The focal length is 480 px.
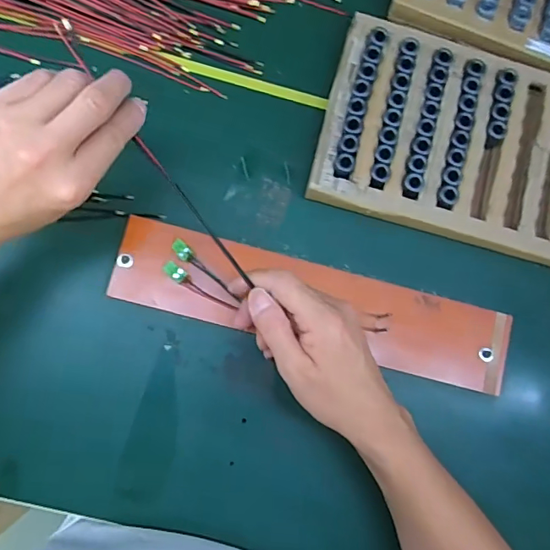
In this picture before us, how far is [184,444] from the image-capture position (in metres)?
0.396

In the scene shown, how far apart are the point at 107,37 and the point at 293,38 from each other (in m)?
0.170

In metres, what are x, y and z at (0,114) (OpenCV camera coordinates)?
(-0.163, -0.095, 0.284)

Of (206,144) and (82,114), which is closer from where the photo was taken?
(82,114)

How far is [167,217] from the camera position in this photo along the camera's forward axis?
1.373 ft

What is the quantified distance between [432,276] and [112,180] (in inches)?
11.73

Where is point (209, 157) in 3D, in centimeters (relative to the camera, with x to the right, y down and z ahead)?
(-5.9, -10.6, 43.3)

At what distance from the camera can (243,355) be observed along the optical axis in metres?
0.410

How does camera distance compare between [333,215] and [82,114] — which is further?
[333,215]

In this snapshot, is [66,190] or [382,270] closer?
[66,190]

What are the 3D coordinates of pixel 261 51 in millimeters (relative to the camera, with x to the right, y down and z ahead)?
(-13, -210, 449)

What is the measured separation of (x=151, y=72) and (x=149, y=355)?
254mm

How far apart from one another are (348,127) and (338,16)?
0.125 meters

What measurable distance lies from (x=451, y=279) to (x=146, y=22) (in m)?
0.363

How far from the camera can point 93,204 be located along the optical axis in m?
0.410

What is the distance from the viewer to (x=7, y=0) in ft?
1.410

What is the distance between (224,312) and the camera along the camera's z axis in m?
0.404

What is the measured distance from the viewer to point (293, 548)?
0.380 meters

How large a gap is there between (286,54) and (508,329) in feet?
1.062

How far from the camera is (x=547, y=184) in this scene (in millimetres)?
443

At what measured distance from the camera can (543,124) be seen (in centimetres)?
43.9
